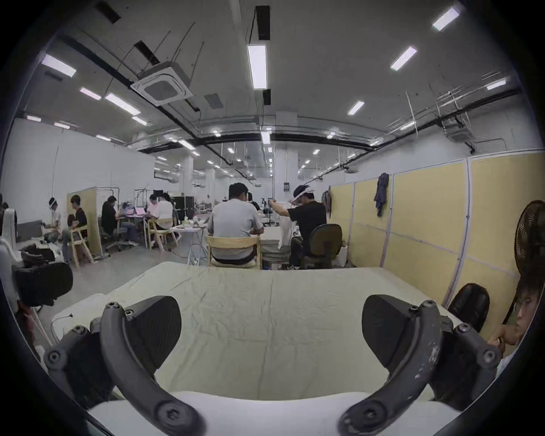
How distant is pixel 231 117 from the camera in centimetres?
630.8

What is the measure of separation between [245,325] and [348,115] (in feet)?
26.685

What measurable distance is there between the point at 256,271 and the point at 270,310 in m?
0.497

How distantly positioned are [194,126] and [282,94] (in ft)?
13.062

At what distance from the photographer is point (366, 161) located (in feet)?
24.630

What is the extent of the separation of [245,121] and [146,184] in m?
4.822

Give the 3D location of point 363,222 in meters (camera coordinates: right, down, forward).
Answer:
(1.328, 0.063, 2.127)

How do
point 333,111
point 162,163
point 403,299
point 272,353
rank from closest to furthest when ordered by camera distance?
point 272,353
point 403,299
point 333,111
point 162,163

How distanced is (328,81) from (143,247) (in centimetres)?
733.1

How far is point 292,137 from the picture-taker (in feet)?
19.764

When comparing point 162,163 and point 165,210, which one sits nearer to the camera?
point 165,210

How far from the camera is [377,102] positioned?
430.6 centimetres

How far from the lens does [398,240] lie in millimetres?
1345

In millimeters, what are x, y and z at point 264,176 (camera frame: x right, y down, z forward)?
(-366, -1928, 7227)

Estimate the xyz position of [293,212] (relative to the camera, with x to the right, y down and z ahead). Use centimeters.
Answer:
(23.7, -6.5, 182.9)

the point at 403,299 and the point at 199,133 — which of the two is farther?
the point at 199,133

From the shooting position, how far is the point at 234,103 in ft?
17.863

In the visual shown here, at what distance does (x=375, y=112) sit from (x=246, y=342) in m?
8.058

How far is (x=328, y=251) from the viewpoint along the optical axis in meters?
1.727

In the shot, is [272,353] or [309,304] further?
[309,304]

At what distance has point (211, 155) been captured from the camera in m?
7.120

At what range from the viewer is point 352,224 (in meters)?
2.447

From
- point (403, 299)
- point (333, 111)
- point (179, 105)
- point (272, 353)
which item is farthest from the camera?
point (333, 111)
